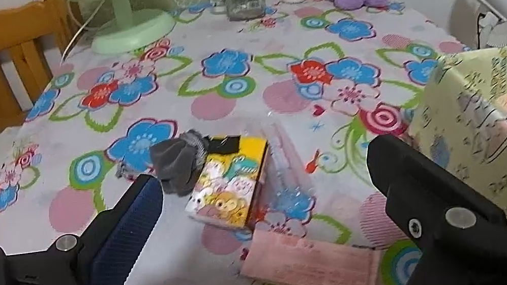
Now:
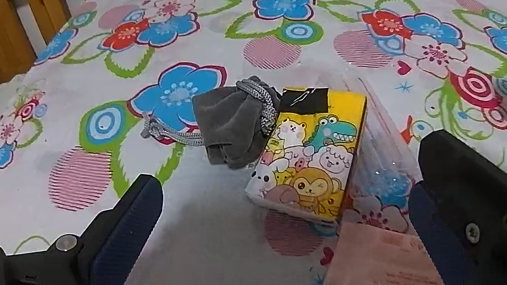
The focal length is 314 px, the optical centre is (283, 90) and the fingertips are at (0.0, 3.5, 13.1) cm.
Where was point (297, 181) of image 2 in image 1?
[217, 201]
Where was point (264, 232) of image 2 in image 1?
[201, 238]
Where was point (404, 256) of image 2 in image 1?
[298, 253]
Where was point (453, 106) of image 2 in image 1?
[358, 139]
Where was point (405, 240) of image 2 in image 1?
[299, 242]
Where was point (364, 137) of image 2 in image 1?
[270, 169]
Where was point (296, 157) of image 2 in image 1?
[217, 185]
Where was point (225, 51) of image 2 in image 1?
[176, 107]
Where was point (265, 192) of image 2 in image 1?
[197, 210]
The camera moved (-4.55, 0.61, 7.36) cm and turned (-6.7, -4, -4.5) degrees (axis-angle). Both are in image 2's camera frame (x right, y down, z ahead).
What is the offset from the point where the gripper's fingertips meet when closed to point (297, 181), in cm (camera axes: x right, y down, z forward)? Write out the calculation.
Match in image 1: (217, 201)
Lens distortion: too large to triangulate
Depth ≈ 15.6 cm
Right of the camera ≈ 0.7 cm
Down from the camera ≈ 4.7 cm
From the fingertips = (right, down, depth) − fingertips = (0.7, 4.7, 15.6) − (0.0, 3.5, 13.1) = (0.7, 1.2, 2.5) cm
Is that point where the fingertips would close? no
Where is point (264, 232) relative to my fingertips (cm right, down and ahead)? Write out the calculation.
Match in image 1: (201, 238)
Lens distortion: too large to triangulate
Depth ≈ 16.1 cm
Right of the camera ≈ -1.1 cm
Down from the camera ≈ 7.9 cm
From the fingertips = (right, down, depth) − fingertips = (-1.1, 7.9, 16.1) − (0.0, 3.5, 13.1) = (-1.1, 4.4, 3.0) cm
Is that point where the fingertips would close? no
